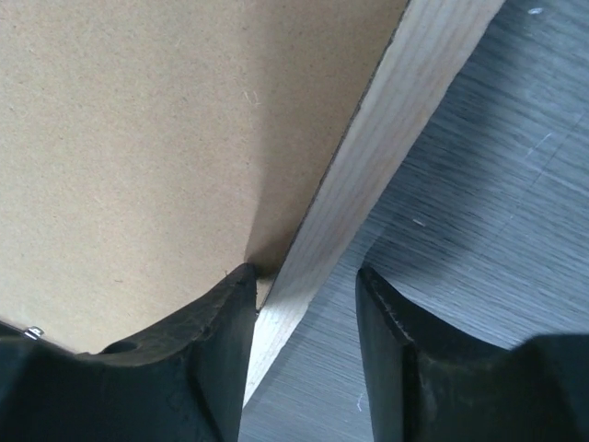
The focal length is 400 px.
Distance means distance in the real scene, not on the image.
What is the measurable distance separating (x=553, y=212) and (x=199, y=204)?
0.111 meters

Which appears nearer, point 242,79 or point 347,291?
point 242,79

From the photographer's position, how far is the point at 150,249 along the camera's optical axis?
0.535ft

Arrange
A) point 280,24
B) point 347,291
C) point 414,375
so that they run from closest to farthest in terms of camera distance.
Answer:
point 414,375 < point 280,24 < point 347,291

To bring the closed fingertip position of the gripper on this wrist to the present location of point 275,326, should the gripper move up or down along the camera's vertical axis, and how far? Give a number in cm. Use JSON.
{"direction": "down", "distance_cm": 2.2}

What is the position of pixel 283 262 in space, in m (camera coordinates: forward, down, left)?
(0.137, 0.014, 0.003)

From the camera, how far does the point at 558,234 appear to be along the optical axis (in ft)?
0.369

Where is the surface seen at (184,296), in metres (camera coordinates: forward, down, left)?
(0.178, 0.034, 0.048)

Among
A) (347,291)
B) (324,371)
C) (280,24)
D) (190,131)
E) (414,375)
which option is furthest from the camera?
(324,371)

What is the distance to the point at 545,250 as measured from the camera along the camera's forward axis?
11.7 cm

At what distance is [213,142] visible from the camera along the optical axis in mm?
121

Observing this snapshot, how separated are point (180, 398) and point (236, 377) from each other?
48 millimetres

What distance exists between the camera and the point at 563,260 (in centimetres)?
11.8

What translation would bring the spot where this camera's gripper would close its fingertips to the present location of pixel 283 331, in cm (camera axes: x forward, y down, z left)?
(0.8, 2.4, 0.8)

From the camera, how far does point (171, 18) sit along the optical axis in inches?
3.91

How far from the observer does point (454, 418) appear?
0.054m

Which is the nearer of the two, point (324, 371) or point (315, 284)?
point (315, 284)

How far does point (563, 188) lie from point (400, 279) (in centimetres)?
6.0

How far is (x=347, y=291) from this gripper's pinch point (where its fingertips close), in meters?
0.020

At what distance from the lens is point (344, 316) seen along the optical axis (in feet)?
0.548

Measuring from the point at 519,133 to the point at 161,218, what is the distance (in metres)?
0.120

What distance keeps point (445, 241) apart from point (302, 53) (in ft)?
0.240

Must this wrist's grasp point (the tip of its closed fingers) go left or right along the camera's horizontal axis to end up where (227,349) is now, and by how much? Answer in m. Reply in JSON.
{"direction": "left", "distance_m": 0.021}

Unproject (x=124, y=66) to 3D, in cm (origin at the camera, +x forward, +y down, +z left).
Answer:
(11.2, -4.3, 4.7)

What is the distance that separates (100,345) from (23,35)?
0.179m

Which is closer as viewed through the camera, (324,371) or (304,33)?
(304,33)

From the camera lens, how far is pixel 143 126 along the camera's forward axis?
124 millimetres
